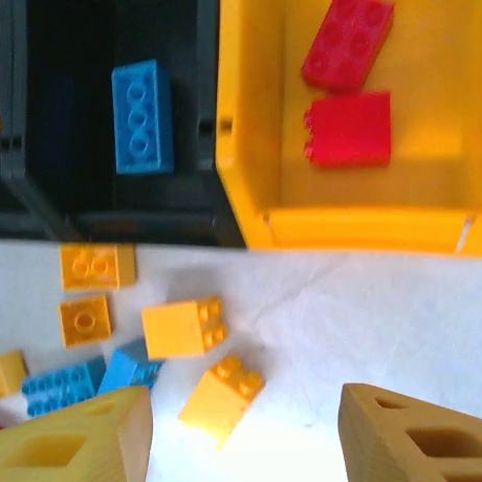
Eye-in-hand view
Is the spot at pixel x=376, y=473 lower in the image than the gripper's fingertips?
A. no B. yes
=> B
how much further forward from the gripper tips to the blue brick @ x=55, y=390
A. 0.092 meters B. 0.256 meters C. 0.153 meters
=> C
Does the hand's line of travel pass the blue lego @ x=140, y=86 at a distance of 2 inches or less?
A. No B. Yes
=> A
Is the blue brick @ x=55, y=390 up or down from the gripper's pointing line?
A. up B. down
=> B
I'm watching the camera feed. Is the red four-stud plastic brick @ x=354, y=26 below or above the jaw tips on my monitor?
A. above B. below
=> A
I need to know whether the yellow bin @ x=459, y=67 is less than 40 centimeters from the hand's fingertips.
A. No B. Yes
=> B
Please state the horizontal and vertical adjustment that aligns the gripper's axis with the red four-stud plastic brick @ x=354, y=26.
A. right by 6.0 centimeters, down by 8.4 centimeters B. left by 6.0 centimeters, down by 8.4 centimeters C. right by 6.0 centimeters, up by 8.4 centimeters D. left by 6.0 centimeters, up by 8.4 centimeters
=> C
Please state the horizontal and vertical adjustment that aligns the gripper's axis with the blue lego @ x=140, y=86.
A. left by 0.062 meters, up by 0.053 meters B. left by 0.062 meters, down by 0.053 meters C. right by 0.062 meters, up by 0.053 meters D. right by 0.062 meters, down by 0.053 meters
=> A
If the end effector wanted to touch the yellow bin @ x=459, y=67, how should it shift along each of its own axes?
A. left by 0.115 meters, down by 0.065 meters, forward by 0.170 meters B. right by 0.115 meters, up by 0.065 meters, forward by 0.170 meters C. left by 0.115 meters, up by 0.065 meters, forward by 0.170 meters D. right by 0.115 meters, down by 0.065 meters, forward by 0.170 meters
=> B
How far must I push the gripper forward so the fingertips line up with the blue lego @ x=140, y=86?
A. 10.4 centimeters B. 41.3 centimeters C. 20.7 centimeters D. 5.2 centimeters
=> C
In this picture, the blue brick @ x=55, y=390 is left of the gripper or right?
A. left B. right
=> A
